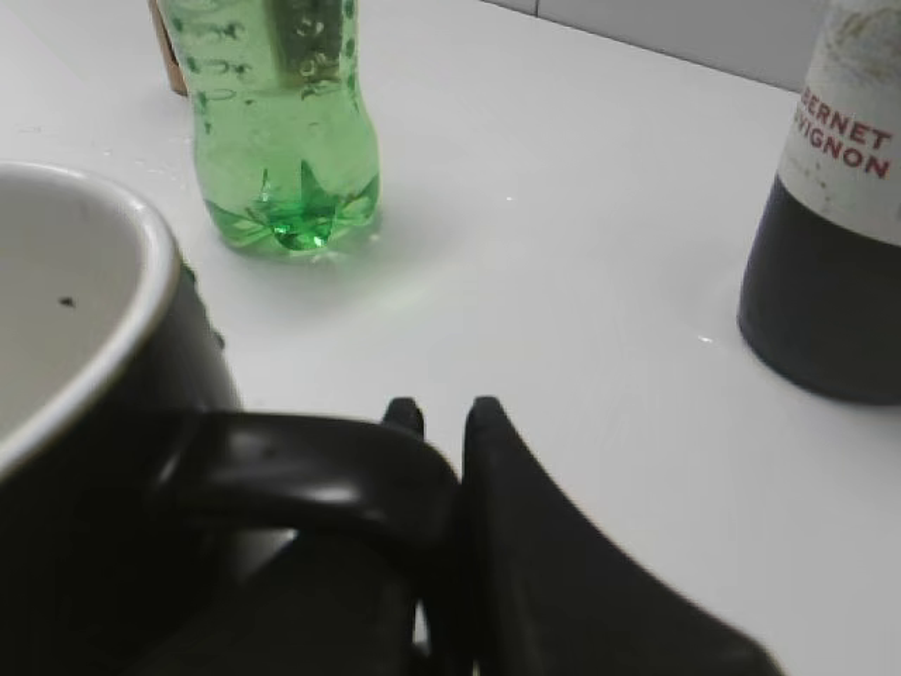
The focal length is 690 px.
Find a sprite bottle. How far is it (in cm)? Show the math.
Position in the image: (286, 147)
Edge pixels: (196, 131), (363, 107)
Size in the image = √((363 - 196)² + (131 - 107)²) = 169 px
Physical size ≈ 5.1 cm
Depth = focal length · physical size / size in the image = 690 · 5.1 / 169 = 20.8 cm
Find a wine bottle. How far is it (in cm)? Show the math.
Position in the image: (821, 289)
Edge pixels: (819, 37), (819, 392)
Size in the image = 392 - 37 = 355 px
Physical size ≈ 8.4 cm
Depth = focal length · physical size / size in the image = 690 · 8.4 / 355 = 16.3 cm
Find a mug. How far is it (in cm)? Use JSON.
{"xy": [135, 468], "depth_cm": 7.4}
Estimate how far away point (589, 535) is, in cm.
7.9
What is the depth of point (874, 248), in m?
0.150
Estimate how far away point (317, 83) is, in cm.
20.0
